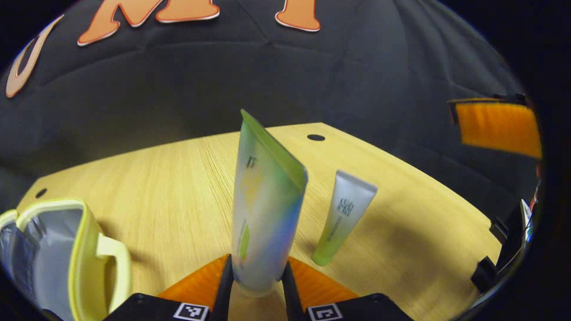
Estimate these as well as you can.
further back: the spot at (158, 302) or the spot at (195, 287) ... The spot at (195, 287).
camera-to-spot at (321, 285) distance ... 8.9 cm.
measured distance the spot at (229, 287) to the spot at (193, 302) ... 3.2 cm.
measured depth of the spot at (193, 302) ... 5.9 cm.
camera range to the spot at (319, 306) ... 6.2 cm.
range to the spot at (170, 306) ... 4.8 cm.
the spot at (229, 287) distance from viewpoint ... 8.8 cm.
